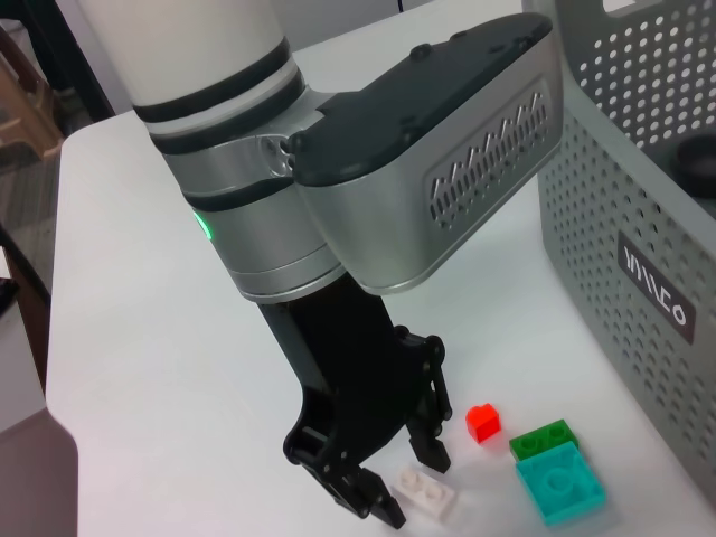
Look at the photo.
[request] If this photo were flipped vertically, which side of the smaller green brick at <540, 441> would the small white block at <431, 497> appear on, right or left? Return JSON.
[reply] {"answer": "left"}
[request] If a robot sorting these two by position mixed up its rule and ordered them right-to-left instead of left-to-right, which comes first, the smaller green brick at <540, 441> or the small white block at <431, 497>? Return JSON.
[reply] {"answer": "the smaller green brick"}
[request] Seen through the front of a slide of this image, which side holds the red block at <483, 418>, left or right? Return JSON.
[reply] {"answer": "right"}
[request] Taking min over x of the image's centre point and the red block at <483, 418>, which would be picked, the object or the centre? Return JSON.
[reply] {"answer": "the centre"}
